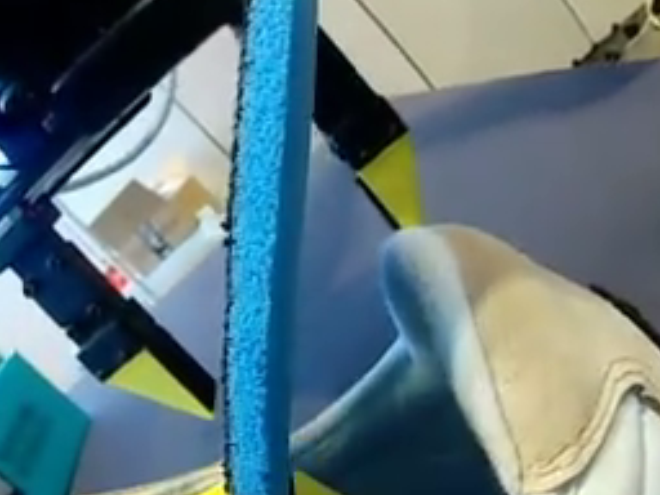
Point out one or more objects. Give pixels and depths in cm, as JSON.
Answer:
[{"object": "insole", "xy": [277, 153], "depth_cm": 7.0}]

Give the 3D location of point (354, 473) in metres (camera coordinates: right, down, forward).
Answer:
(0.007, 0.055, 0.125)

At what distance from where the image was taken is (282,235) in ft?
0.234

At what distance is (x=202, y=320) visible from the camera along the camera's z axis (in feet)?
2.084

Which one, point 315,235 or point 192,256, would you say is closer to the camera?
point 315,235

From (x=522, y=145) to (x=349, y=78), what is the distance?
279 millimetres

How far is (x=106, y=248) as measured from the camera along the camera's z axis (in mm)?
1673

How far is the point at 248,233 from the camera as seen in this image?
7.1 cm

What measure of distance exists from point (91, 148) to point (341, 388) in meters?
0.212

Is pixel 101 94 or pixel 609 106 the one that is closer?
pixel 101 94

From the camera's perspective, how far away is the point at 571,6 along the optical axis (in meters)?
2.179

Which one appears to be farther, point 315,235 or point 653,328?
point 315,235

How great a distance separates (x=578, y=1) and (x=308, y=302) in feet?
7.924

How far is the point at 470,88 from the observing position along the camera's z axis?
59.4 centimetres

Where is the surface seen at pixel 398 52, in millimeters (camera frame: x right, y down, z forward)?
(290, -792, 2121)

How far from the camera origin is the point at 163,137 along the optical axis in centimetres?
213.2

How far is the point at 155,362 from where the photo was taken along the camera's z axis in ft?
0.542
